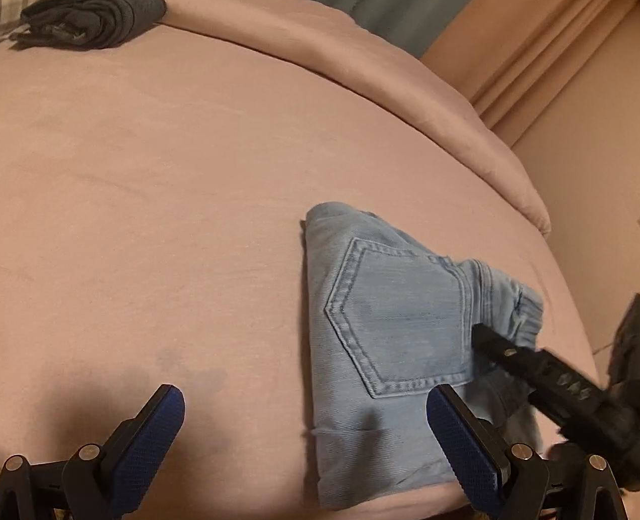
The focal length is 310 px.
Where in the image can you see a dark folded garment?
[94, 15]

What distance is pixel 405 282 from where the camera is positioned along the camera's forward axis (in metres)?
0.192

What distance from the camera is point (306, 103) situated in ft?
1.389

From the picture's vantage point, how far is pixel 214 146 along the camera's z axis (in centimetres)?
25.1

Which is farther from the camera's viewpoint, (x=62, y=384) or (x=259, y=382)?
(x=259, y=382)

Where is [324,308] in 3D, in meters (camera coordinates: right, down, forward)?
(0.003, 0.026, 0.167)

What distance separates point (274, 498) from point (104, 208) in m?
0.191

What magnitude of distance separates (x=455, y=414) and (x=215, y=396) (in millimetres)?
107

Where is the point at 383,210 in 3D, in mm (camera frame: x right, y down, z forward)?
(67, -53, 327)

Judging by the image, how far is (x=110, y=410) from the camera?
0.335 ft

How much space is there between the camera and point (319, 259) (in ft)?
0.637

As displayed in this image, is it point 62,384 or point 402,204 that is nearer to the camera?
point 62,384

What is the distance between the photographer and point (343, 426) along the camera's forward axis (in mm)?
134

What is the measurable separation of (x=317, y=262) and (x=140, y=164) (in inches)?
5.94

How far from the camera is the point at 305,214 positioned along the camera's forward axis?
0.832 feet

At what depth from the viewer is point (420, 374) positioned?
0.166 metres

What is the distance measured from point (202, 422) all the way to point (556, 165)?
5.720ft

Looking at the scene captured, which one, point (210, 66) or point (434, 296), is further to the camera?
point (210, 66)

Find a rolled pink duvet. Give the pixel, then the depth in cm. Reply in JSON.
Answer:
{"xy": [360, 56], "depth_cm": 56.9}
